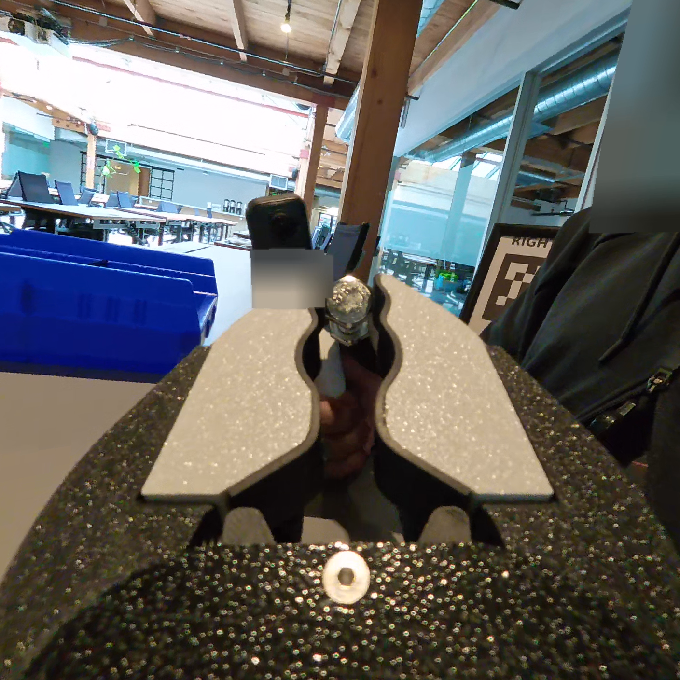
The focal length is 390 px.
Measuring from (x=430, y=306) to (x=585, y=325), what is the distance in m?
0.25

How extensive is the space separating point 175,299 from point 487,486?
36.9 cm

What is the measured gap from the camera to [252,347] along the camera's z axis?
96 mm

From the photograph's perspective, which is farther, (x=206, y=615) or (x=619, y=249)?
(x=619, y=249)

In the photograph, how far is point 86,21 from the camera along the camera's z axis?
4.71 meters

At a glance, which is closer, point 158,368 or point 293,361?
point 293,361

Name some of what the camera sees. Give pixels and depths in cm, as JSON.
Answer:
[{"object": "blue bin", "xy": [47, 298], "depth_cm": 35.6}]

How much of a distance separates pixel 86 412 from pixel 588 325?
0.40m

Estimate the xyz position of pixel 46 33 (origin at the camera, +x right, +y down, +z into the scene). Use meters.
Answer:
(-3.430, -3.618, 4.384)

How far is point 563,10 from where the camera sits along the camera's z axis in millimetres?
2324

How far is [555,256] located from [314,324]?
1.294 ft

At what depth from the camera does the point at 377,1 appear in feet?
4.95

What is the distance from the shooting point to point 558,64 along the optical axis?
247.4 centimetres

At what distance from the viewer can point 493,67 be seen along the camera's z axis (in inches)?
122.51

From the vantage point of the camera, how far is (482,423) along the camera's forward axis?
77 mm

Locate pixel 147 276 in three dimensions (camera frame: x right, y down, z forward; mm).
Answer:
(-180, -62, 365)

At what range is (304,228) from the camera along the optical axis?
11.41 inches

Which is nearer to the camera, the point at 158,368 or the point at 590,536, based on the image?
the point at 590,536
